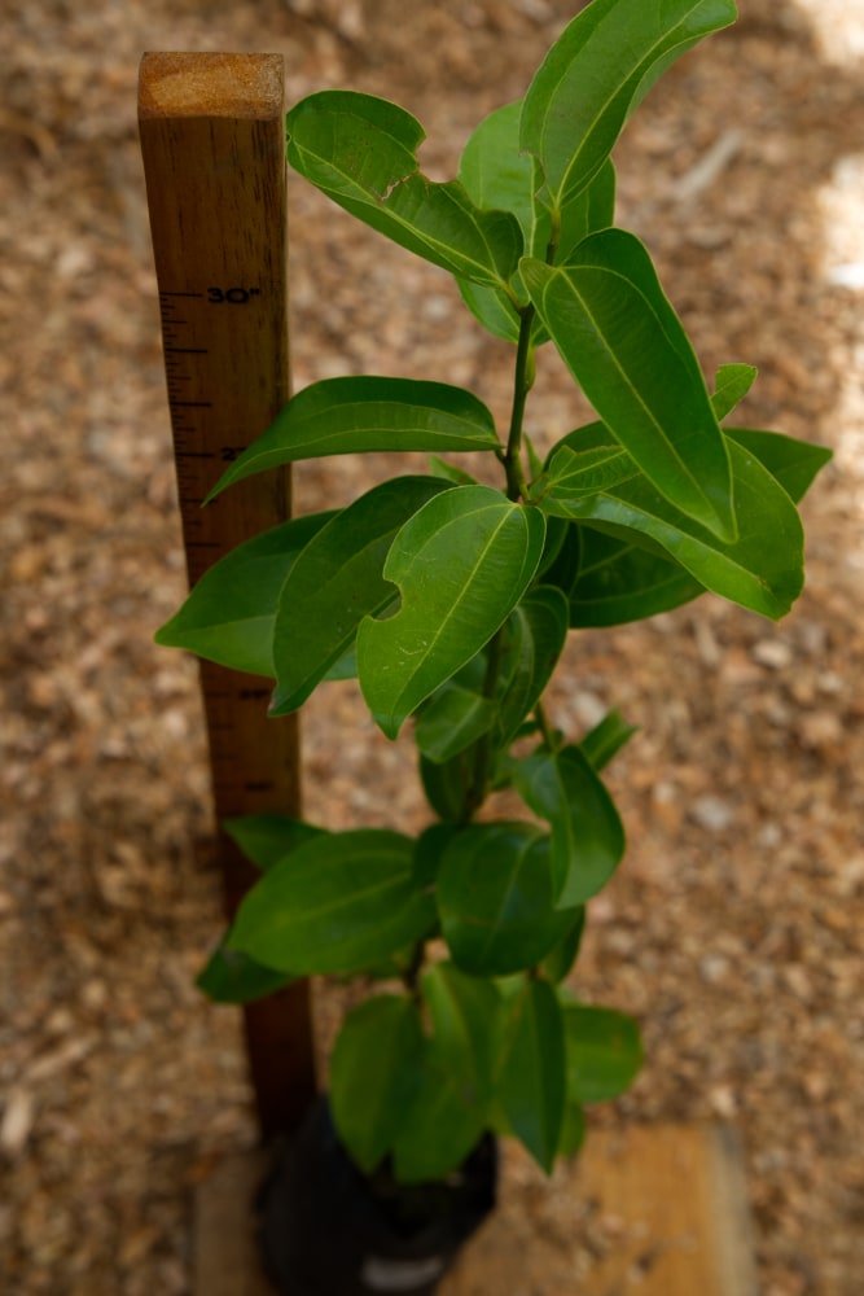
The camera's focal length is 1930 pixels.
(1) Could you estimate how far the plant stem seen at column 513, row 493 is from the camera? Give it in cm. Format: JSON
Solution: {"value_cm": 87.1}
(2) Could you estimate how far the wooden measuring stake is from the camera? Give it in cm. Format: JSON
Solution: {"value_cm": 91.1}
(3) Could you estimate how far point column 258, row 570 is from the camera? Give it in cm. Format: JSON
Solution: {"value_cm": 92.2}
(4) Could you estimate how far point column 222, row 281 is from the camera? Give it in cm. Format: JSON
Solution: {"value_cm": 84.8}
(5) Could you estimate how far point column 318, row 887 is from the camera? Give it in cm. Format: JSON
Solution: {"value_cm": 111.2}
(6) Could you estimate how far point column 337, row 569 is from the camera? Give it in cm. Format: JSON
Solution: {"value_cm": 85.3}
